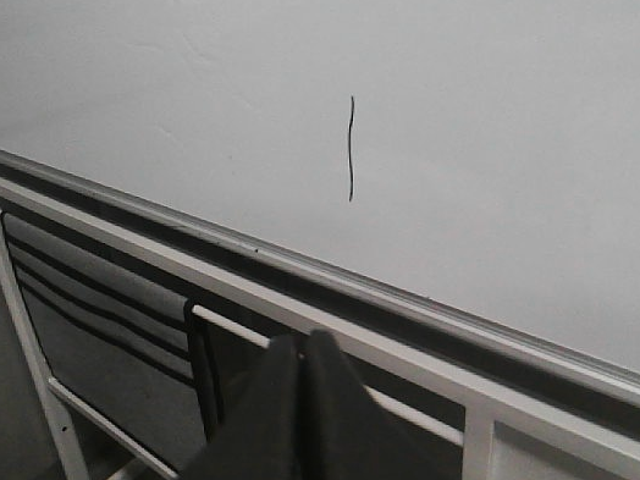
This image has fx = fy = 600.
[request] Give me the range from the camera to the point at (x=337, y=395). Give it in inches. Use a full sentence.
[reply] The point at (x=337, y=395) appears at a camera distance of 3.5 inches.
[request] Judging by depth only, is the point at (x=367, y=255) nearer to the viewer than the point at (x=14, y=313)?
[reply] yes
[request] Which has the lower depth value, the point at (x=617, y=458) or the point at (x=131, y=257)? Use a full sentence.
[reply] Checking the point at (x=617, y=458) against the point at (x=131, y=257), the one with less depth is the point at (x=617, y=458).
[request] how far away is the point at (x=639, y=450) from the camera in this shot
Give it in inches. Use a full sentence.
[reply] The estimated depth of the point at (x=639, y=450) from the camera is 13.8 inches.
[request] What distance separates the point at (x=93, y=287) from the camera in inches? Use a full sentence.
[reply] Measured from the camera, the point at (x=93, y=287) is 28.3 inches away.
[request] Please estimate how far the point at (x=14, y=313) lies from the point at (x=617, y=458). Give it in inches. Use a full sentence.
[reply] Taking depth into account, the point at (x=14, y=313) and the point at (x=617, y=458) are 33.8 inches apart.
